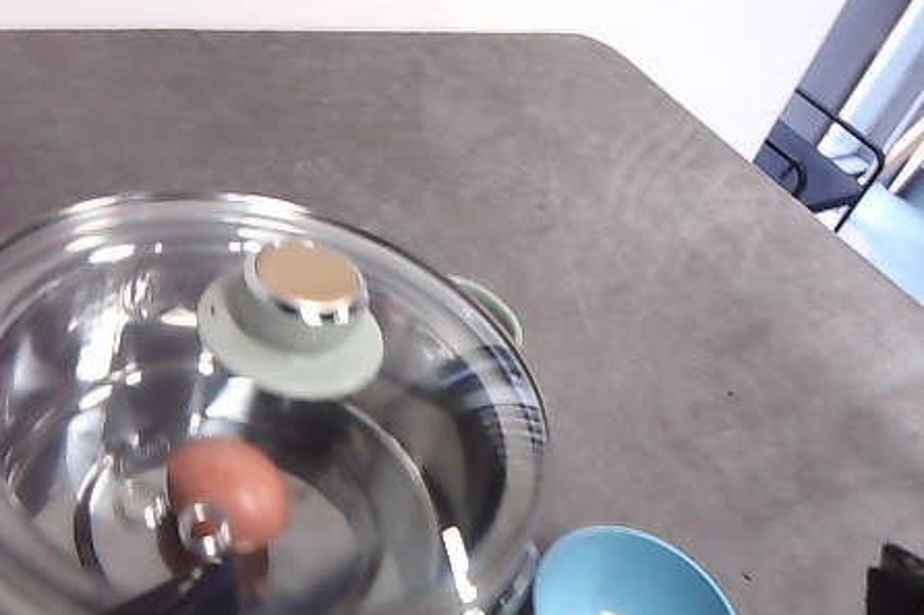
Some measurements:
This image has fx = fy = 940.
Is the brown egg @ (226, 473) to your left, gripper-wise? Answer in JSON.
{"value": true}

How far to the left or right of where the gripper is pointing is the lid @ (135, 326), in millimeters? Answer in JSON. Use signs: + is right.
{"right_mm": -188}

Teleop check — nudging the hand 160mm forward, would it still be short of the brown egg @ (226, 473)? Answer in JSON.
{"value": true}

